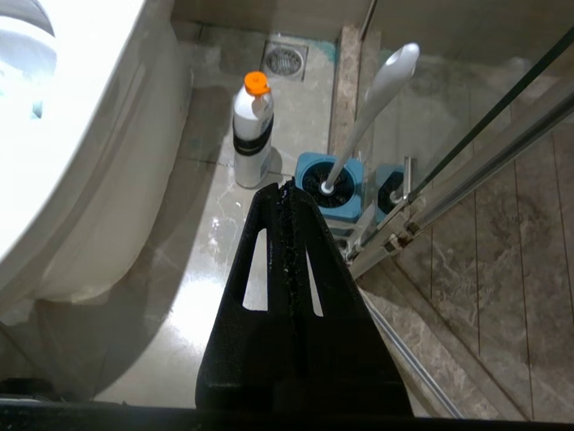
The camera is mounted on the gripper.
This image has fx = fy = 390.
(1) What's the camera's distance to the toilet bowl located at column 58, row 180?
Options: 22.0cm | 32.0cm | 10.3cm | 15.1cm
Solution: 32.0cm
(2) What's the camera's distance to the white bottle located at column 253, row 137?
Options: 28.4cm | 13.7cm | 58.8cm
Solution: 58.8cm
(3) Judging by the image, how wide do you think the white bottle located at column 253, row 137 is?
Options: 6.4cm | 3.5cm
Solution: 6.4cm
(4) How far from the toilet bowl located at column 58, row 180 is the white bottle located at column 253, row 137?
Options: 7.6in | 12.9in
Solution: 12.9in
